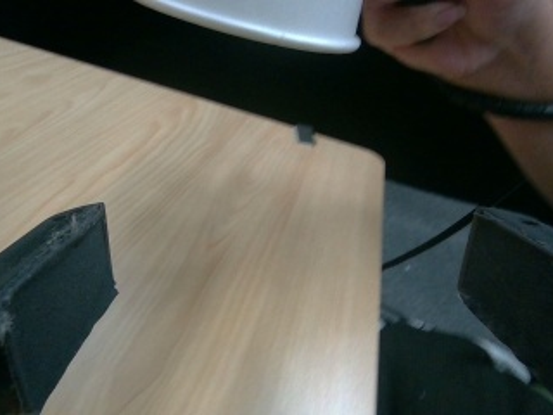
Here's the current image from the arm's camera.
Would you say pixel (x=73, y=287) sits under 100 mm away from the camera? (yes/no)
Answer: Yes.
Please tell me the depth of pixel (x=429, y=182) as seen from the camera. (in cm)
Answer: 118.5 cm.
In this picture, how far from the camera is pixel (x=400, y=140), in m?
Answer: 1.091 m.
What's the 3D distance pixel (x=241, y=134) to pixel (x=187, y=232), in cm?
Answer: 18.1 cm.
